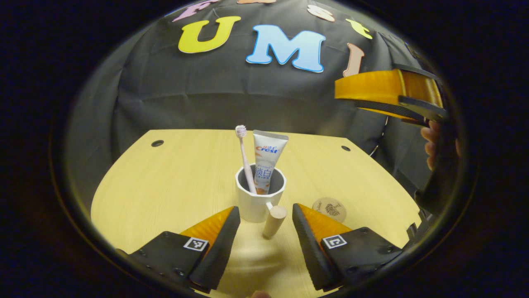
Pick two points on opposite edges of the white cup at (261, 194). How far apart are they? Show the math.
Real size ~ 6.8 cm
Opposite edges: (237, 194), (281, 195)
Size in the image = sqrt((281 - 237)**2 + (195 - 194)**2) = 44 px
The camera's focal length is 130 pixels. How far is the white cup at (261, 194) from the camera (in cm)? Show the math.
Depth = focal length * real size / size in the image = 130 * 6.8 / 44 = 20.1 cm
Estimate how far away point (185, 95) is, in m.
0.53
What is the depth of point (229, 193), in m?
0.29
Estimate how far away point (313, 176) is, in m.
0.40
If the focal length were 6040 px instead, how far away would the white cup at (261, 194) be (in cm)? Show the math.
Depth = focal length * real size / size in the image = 6040 * 6.8 / 44 = 933.5 cm
